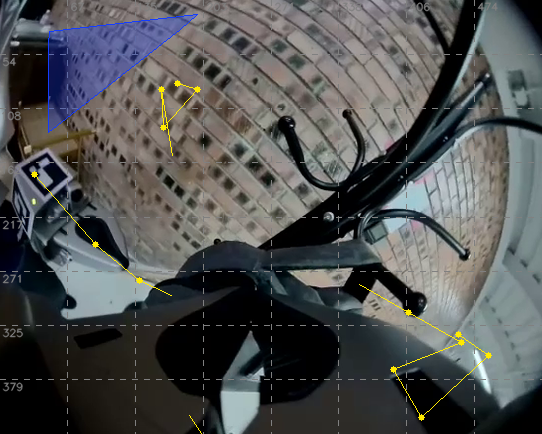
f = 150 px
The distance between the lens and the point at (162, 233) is 66.6 cm.
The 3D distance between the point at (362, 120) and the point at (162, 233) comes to 97.5 cm.
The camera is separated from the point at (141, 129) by 41.1 cm.
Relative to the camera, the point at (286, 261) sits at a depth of 13.8 cm.
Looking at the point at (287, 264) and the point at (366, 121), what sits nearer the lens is the point at (287, 264).
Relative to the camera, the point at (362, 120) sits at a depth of 36.4 cm.
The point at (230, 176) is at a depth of 49.1 cm.
